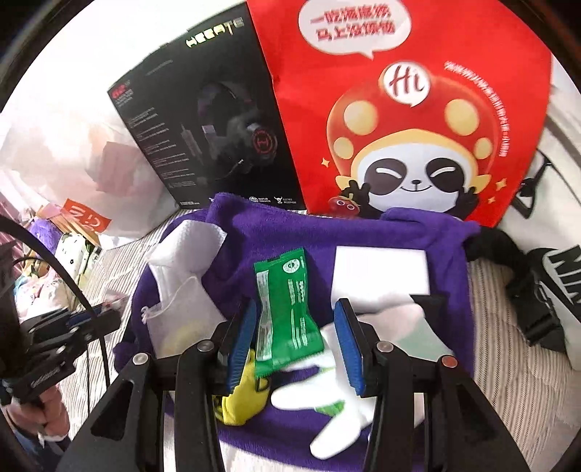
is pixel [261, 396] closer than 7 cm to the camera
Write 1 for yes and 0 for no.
0

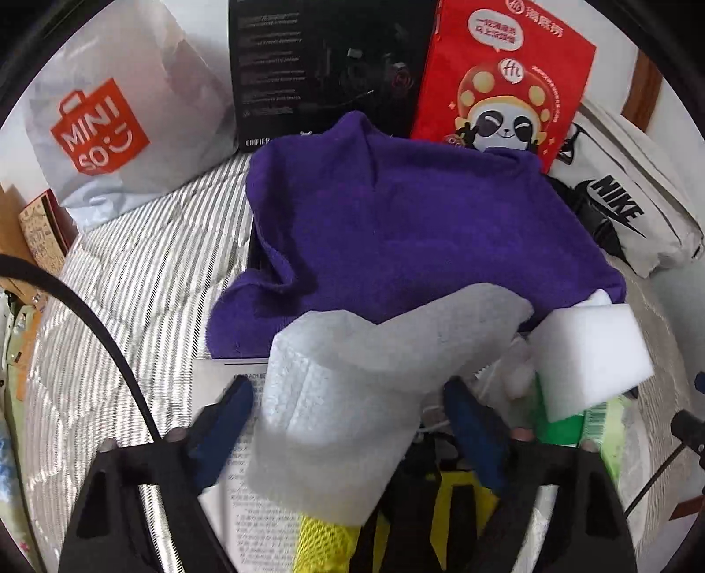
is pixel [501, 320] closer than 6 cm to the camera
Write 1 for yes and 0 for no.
0

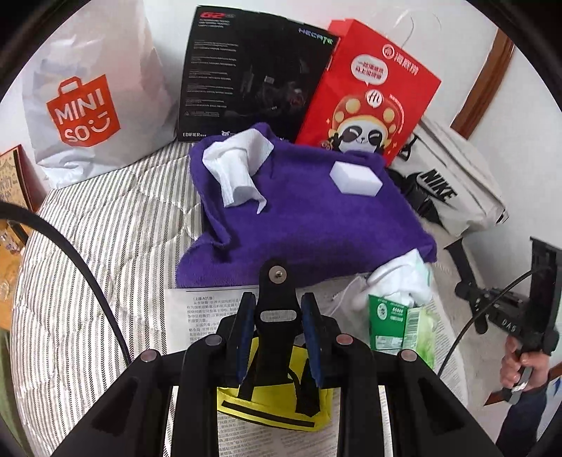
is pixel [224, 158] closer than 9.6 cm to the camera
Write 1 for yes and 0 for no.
0

